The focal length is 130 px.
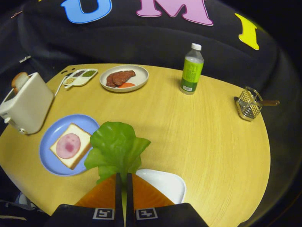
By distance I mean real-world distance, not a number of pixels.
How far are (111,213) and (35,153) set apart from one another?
0.40m

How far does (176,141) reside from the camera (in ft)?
1.04

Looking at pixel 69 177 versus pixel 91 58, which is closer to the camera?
pixel 69 177

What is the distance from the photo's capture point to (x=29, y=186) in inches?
6.62

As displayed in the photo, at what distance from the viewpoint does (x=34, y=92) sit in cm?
28.3

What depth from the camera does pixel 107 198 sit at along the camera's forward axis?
7.6cm

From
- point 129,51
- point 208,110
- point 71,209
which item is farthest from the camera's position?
point 129,51

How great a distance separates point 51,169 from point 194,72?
0.52m

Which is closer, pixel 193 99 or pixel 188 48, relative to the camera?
pixel 193 99

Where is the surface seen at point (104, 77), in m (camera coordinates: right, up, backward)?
(-0.194, 0.184, -0.501)

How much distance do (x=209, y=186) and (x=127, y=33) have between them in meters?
0.75

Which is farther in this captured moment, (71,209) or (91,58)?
(91,58)

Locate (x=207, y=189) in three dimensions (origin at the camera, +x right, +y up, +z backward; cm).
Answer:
(14.7, -19.3, -22.3)

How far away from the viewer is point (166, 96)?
0.44m

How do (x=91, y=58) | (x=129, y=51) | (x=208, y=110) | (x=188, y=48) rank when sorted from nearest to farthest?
(x=208, y=110) < (x=188, y=48) < (x=129, y=51) < (x=91, y=58)

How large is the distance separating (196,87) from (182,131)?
0.26 m

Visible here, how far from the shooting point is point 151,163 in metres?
0.28

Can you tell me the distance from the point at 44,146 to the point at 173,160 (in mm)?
359

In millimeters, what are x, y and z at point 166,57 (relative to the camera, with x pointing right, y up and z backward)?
(95, 330, -596)

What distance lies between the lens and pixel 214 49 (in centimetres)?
48.7

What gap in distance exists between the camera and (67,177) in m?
0.22

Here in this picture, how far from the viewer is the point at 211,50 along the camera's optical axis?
498mm

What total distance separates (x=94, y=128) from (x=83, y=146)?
0.07 metres
